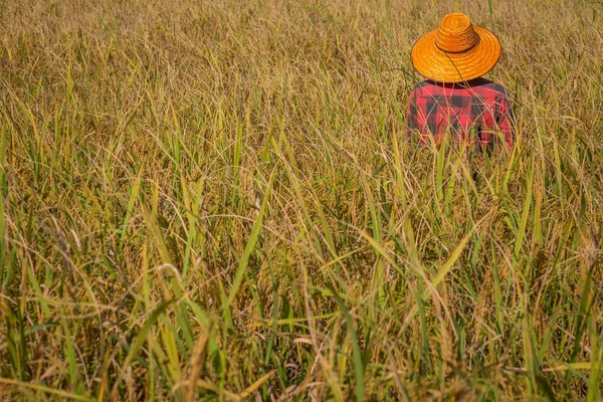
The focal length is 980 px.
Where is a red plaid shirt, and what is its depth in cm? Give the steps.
Position in the image: (460, 112)
Edges: (408, 108), (513, 116)
Size in the image = sqrt((513 - 408)^2 + (116 - 108)^2) = 105 px
Real size: about 45.8 cm
Distance = focal length * real size / size in the image = 980 * 45.8 / 105 = 427.5 cm
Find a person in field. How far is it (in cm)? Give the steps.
Position in the image: (458, 87)
Edges: (446, 15), (468, 144)
Size in the image = sqrt((468 - 446)^2 + (144 - 15)^2) = 131 px
Real size: about 57.7 cm
Distance = focal length * real size / size in the image = 980 * 57.7 / 131 = 431.6 cm
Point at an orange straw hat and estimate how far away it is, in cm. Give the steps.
Position in the image: (455, 50)
Edges: (410, 58), (499, 43)
Size in the image = sqrt((499 - 410)^2 + (58 - 43)^2) = 90 px
Real size: about 40.4 cm
Distance = focal length * real size / size in the image = 980 * 40.4 / 90 = 439.9 cm
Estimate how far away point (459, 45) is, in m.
4.350
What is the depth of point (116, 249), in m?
3.373
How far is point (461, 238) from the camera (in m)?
3.411
